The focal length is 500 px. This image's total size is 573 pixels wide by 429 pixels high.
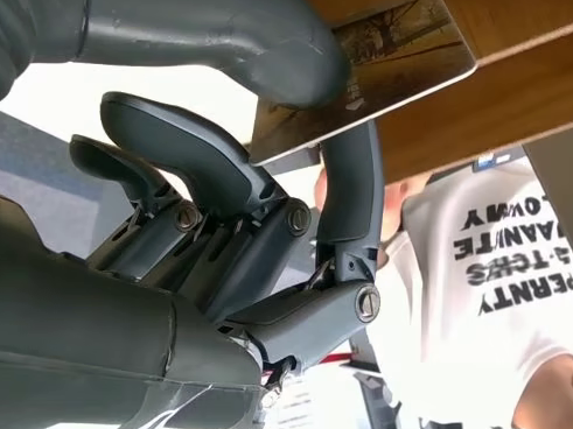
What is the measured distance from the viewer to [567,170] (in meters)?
0.30

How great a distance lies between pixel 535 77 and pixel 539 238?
0.80m

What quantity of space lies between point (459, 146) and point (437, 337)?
0.70 meters

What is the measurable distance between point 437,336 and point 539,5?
729mm

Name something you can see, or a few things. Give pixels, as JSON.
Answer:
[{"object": "room key card", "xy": [372, 67]}]

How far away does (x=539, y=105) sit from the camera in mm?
150

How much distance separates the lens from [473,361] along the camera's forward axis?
30.91 inches

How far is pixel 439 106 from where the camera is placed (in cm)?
16.1

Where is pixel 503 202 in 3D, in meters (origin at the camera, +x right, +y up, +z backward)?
(0.388, 0.022, -0.865)

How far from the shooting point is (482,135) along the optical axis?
15.4 centimetres

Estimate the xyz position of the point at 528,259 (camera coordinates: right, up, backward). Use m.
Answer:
(0.420, -0.078, -0.840)

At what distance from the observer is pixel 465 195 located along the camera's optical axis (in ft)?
2.81

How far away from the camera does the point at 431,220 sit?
2.747ft

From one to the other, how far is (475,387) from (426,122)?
74.0cm

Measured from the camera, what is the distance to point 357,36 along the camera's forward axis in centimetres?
12.2
